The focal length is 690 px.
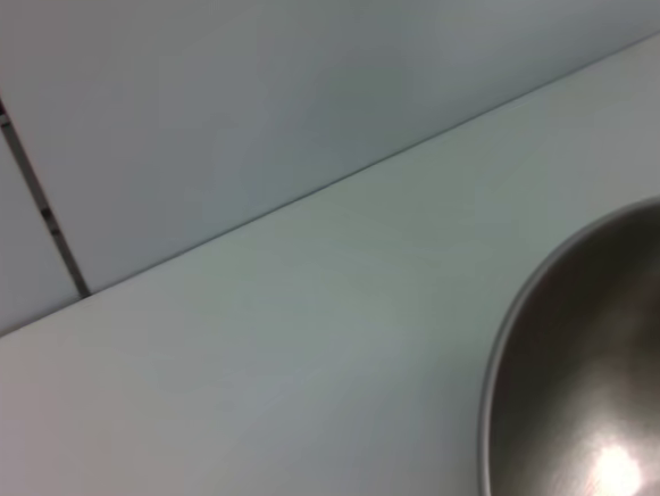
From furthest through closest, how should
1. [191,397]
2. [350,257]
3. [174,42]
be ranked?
[350,257] → [191,397] → [174,42]

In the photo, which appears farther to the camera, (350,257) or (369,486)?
(350,257)

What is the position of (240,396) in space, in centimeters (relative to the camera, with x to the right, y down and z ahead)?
(-3.7, 6.2, 28.6)

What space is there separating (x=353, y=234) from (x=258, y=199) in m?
0.05

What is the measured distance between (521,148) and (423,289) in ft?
0.36

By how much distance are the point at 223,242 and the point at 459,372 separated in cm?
12.6

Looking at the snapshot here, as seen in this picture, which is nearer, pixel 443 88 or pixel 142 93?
pixel 142 93

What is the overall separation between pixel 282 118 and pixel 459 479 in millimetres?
166

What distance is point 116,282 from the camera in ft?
1.04

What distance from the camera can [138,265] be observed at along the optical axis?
31.9 centimetres

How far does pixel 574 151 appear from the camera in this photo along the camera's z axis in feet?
1.23

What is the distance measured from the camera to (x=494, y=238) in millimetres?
337

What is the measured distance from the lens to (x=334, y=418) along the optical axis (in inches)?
11.04

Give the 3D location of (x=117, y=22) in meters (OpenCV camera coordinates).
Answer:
(-0.070, -0.074, 0.229)

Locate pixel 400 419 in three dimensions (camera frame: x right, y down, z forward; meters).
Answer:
(0.029, 0.070, 0.281)

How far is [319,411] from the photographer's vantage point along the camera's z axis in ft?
0.93

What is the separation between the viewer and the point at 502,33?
1.151 ft

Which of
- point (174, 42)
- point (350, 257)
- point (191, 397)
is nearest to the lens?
point (174, 42)

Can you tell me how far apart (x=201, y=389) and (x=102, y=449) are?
0.04 metres

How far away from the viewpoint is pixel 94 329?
0.30m

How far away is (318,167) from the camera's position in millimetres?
343

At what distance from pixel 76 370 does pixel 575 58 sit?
320 mm
